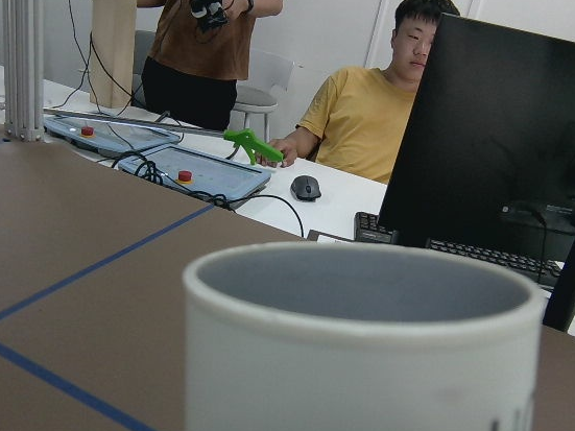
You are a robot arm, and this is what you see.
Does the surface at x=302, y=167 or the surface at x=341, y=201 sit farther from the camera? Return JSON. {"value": "surface at x=302, y=167"}
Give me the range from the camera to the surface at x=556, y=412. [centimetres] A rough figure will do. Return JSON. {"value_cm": 48}
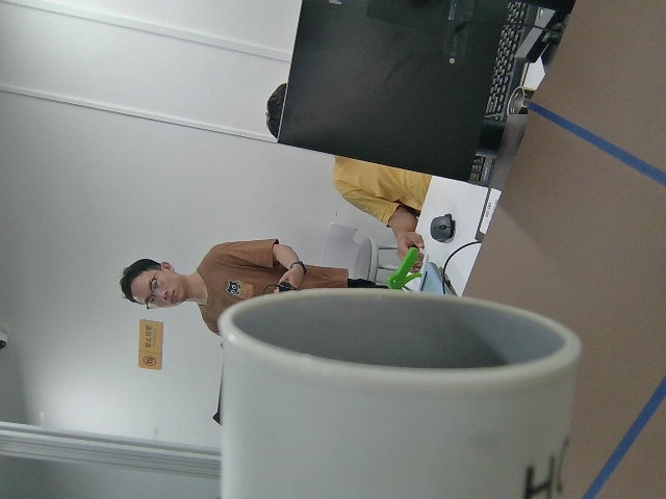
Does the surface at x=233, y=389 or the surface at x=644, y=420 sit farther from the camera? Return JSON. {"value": "surface at x=644, y=420"}
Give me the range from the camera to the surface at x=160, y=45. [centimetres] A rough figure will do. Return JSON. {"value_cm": 239}
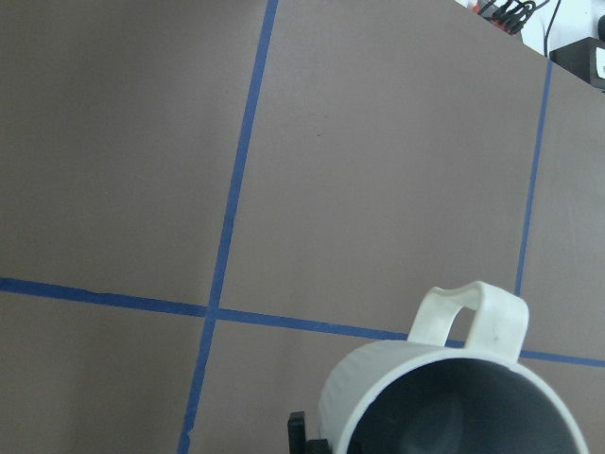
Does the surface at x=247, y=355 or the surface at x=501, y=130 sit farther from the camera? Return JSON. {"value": "surface at x=501, y=130"}
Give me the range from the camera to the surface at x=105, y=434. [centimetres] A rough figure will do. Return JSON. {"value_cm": 35}
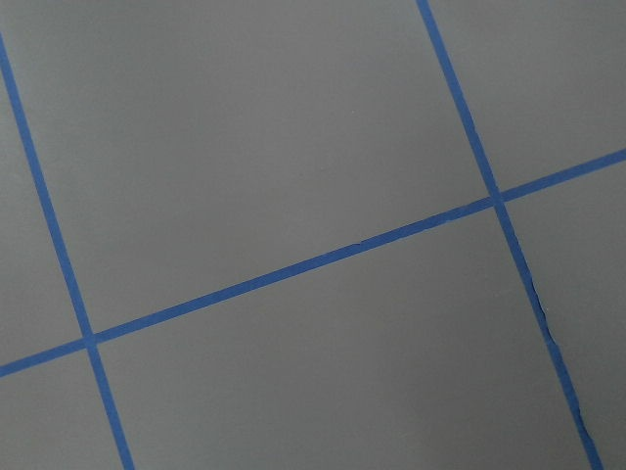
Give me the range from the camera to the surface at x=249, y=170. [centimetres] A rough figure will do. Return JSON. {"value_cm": 43}
